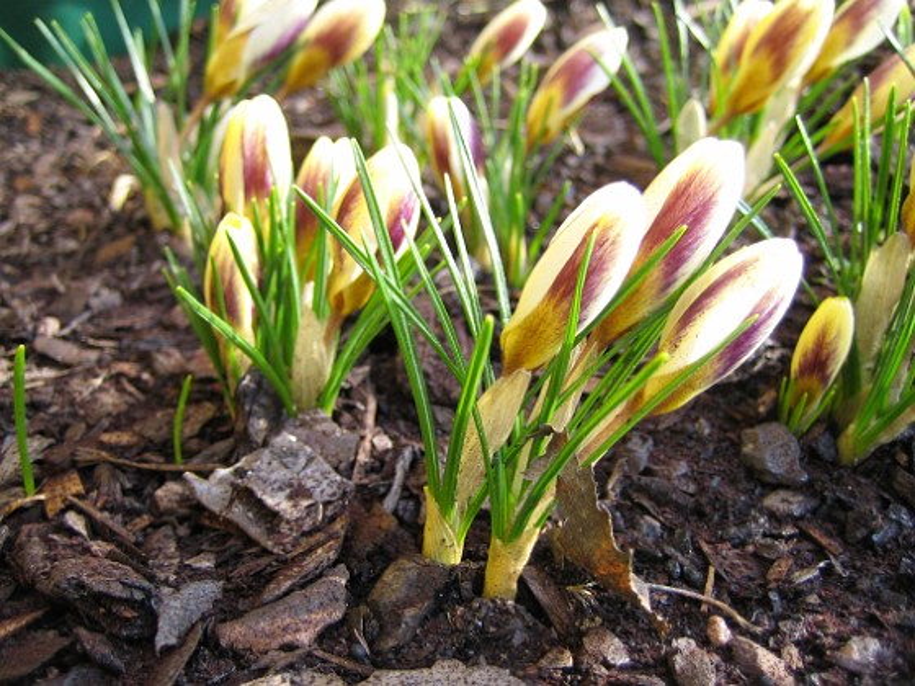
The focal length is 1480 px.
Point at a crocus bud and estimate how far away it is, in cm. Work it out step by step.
Position in the image: (673, 209)
Edges: (602, 347), (729, 141)
Span in pixels = sqrt((729 - 602)^2 + (347 - 141)^2) = 242 px
Actual span ≈ 4.9 cm
Depth = focal length * actual span / span in pixels = 1480 * 4.9 / 242 = 30.0 cm
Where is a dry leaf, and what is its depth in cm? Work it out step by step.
Position in the image: (595, 539)
Edges: (559, 476), (659, 629)
Span in pixels = sqrt((659 - 559)^2 + (629 - 476)^2) = 183 px
Actual span ≈ 4.0 cm
Depth = focal length * actual span / span in pixels = 1480 * 4.0 / 183 = 32.3 cm
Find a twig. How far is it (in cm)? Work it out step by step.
Position in the image: (144, 466)
Edges: (77, 456), (224, 466)
Span in pixels = sqrt((224 - 77)^2 + (466 - 456)^2) = 147 px
Actual span ≈ 3.8 cm
Depth = focal length * actual span / span in pixels = 1480 * 3.8 / 147 = 38.3 cm
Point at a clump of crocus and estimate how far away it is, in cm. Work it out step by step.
Position in the image: (342, 263)
Edges: (296, 404), (388, 146)
Span in pixels = sqrt((388 - 296)^2 + (404 - 146)^2) = 274 px
Actual span ≈ 6.6 cm
Depth = focal length * actual span / span in pixels = 1480 * 6.6 / 274 = 35.6 cm
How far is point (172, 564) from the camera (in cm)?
34.9
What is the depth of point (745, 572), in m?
0.350
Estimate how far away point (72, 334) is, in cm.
44.5
